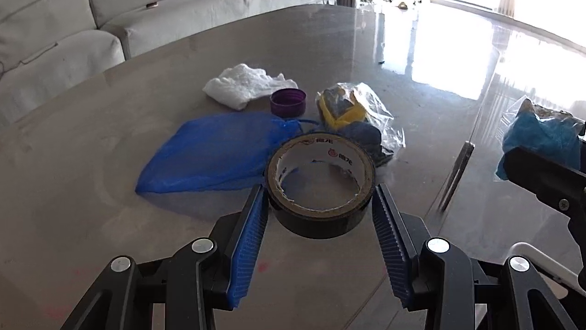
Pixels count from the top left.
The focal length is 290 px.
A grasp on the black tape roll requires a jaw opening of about 1.7 in.
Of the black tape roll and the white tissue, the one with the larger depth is the white tissue.
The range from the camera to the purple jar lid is 13.9 in.
